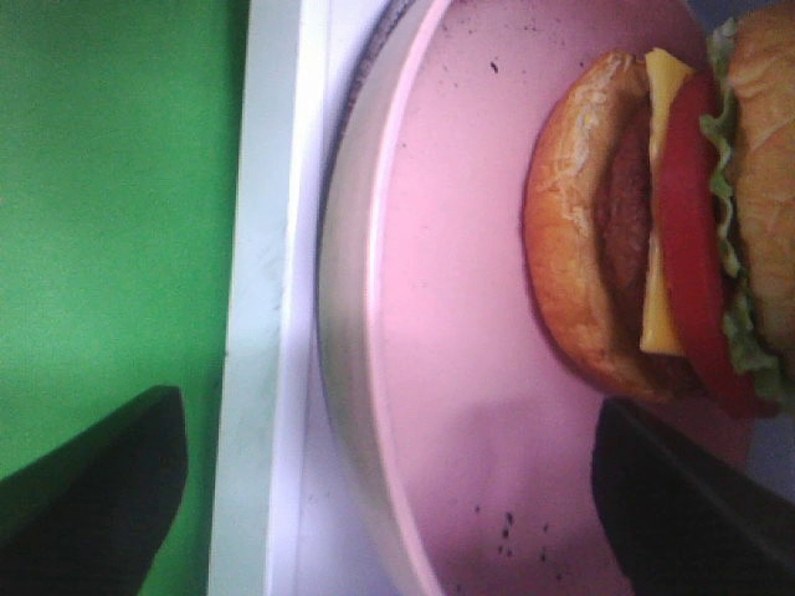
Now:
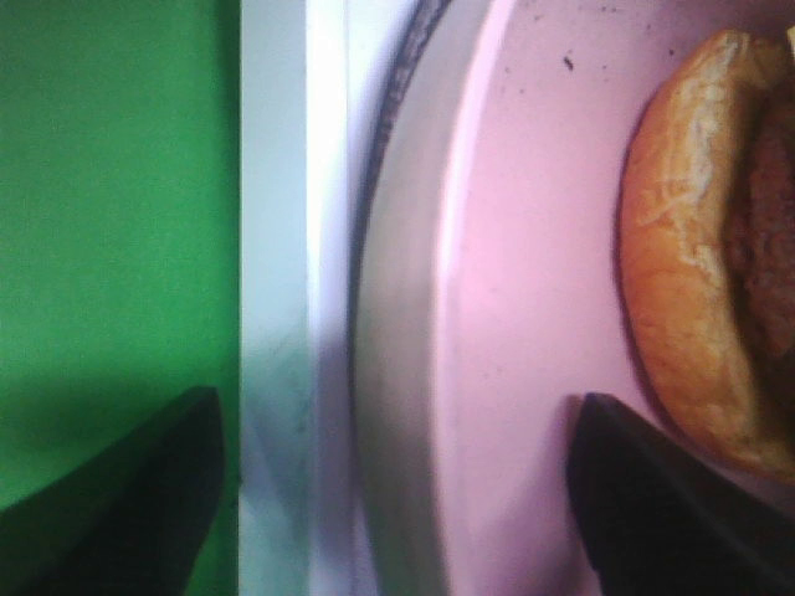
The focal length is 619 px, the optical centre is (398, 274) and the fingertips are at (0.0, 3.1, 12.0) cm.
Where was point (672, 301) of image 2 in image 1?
[554, 246]
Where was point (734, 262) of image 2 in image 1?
[598, 220]
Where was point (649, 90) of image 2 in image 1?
[560, 91]
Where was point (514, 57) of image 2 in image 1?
[451, 59]
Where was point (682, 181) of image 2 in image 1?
[567, 159]
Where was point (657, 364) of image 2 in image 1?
[544, 295]
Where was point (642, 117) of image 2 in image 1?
[551, 112]
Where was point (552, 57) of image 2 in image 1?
[481, 62]
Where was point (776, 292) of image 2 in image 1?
[622, 240]
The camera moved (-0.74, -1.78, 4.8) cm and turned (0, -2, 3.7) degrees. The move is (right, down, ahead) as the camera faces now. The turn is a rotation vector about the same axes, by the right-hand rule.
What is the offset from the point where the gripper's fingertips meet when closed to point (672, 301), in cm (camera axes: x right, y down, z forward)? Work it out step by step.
In image 1: (554, 246)
Lens distortion: small
Corrected for the turn = (554, 246) rotated by (0, 2, -3.7) degrees = (575, 235)
Disparity in x = 575 - 672 = -97 px
Pixels from centre = 575 - 398 = 177 px
Depth = (focal length * move right - pixels from centre * move ahead) / disparity = (619 * (-0.74) - 177 * 4.8) / (-97) = (-458.06 - 849.6) / (-97) = -1307.66 / (-97) = 13.5 cm
Right of the camera = (x - centre x) * depth / focal length = (672 - 398) * 13.5 / 619 = 6.0 cm
Down from the camera = (y - centre y) * depth / focal length = (301 - 274) * 13.5 / 619 = 0.6 cm
From the fingertips = (right, down, depth) - fingertips = (6.0, 0.6, 13.5) - (0.0, 3.1, 12.0) = (6.0, -2.5, 1.5) cm
If I closed now, would that point be between the fingertips? no
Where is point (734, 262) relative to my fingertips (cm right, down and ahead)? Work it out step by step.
In image 1: (598, 220)
Lens distortion: small
Corrected for the turn = (598, 220) rotated by (0, 2, -3.7) degrees = (618, 206)
Disparity in x = 618 - 734 = -116 px
Pixels from centre = 618 - 398 = 220 px
Depth = (focal length * move right - pixels from centre * move ahead) / disparity = (619 * (-0.74) - 220 * 4.8) / (-116) = (-458.06 - 1056) / (-116) = -1514.06 / (-116) = 13.1 cm
Right of the camera = (x - centre x) * depth / focal length = (734 - 398) * 13.1 / 619 = 7.1 cm
Down from the camera = (y - centre y) * depth / focal length = (262 - 274) * 13.1 / 619 = -0.3 cm
From the fingertips = (right, down, depth) - fingertips = (7.1, -0.3, 13.1) - (0.0, 3.1, 12.0) = (7.1, -3.4, 1.1) cm
If I closed now, would that point be between the fingertips? no
